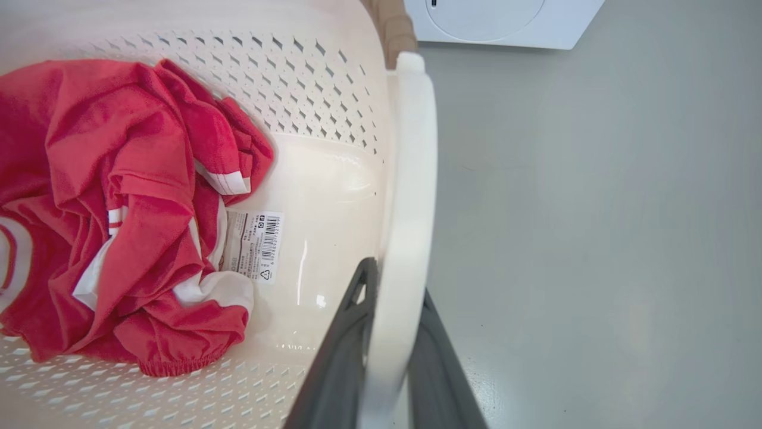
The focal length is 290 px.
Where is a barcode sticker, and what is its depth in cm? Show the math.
Position in the image: (255, 228)
Edge pixels: (248, 277), (256, 212)
Size in the image = sqrt((256 - 248)**2 + (277 - 212)**2) = 65 px
Physical size ~ 4.9 cm
Depth = focal length * physical size / size in the image = 290 * 4.9 / 65 = 21.9 cm
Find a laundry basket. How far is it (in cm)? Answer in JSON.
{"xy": [292, 55], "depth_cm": 14.9}
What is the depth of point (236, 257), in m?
0.223
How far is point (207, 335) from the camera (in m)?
0.178
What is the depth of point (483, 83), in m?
0.235
